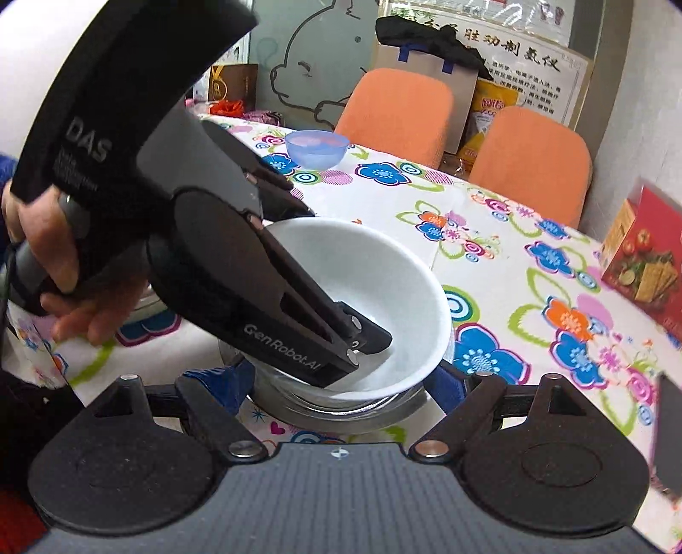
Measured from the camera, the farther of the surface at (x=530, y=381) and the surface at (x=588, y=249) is the surface at (x=588, y=249).
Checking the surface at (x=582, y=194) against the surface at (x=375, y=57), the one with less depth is the surface at (x=582, y=194).
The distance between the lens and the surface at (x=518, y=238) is 40 centimeters.
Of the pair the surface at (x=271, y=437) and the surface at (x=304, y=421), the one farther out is the surface at (x=271, y=437).
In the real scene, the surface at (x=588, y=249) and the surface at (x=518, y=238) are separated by 17 centimeters, point to point.
